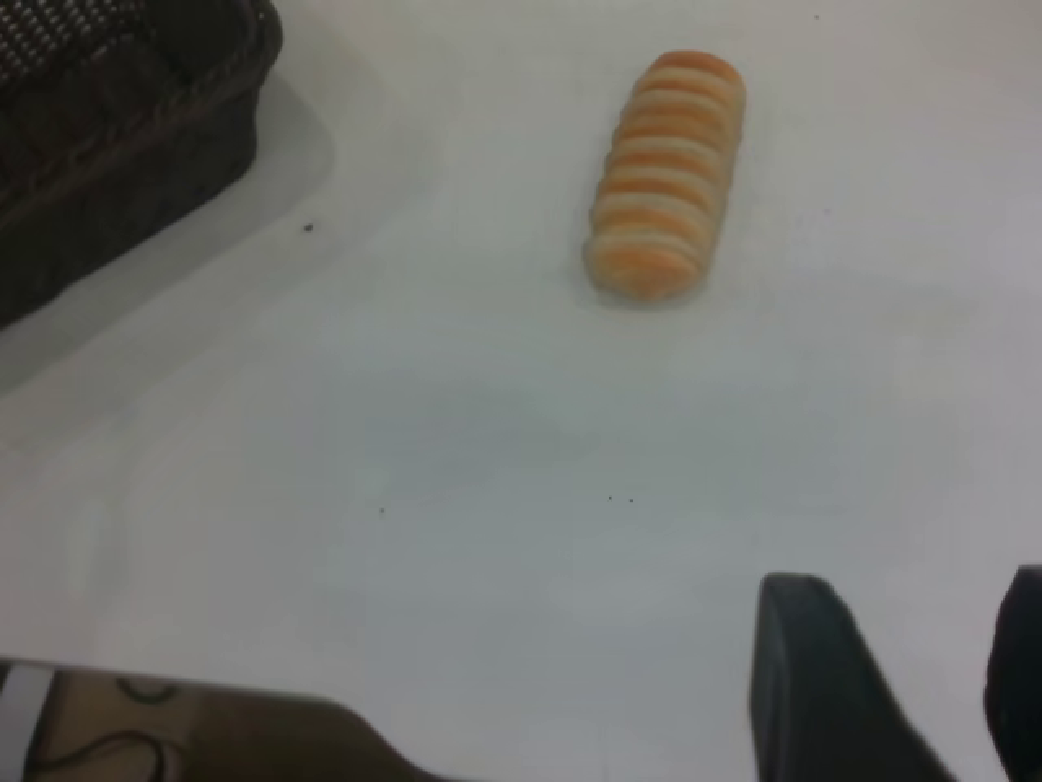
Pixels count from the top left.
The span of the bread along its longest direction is 13.4 cm.
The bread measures 6.2 cm across.
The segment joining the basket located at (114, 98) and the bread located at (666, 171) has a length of 29.2 cm.
